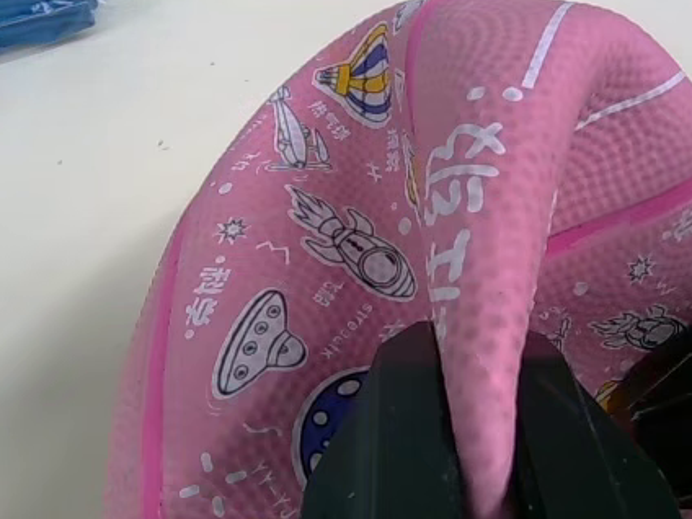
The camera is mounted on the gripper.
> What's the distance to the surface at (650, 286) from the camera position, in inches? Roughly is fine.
5 in
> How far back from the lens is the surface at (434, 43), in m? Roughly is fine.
0.09 m
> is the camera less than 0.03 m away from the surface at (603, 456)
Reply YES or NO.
NO
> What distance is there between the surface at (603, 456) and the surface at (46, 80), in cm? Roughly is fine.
38 cm
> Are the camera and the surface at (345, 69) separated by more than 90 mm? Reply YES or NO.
YES
